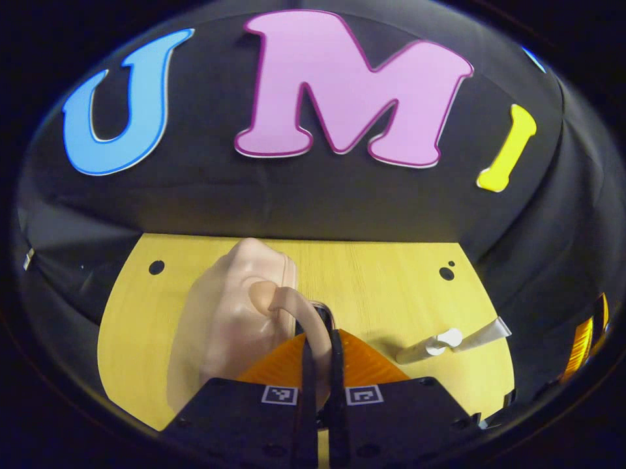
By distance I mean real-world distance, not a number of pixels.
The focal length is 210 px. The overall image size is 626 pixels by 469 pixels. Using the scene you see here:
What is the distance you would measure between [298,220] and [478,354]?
2.015 feet

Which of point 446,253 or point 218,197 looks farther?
point 446,253

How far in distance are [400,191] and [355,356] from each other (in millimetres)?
376

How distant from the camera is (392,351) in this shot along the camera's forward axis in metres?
0.343

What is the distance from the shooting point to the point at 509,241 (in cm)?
48.7

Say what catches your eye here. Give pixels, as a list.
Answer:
- tube (484, 333)
- pump bottle (428, 347)
- suitcase (226, 319)

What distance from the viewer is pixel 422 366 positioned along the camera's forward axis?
31.4 centimetres

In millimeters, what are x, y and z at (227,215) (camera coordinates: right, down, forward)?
(-192, -48, 445)

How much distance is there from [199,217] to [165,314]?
0.263m

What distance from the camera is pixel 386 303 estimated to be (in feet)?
1.398

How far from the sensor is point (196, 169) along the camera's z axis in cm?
33.8

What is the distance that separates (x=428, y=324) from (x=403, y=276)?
148 millimetres

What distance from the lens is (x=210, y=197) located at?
0.399 meters

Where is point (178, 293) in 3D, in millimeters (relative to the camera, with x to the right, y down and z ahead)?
(-299, 144, 380)

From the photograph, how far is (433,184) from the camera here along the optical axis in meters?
0.366

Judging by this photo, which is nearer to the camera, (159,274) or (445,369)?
(445,369)

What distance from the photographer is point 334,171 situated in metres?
0.353

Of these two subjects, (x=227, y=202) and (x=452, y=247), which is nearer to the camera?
(x=227, y=202)
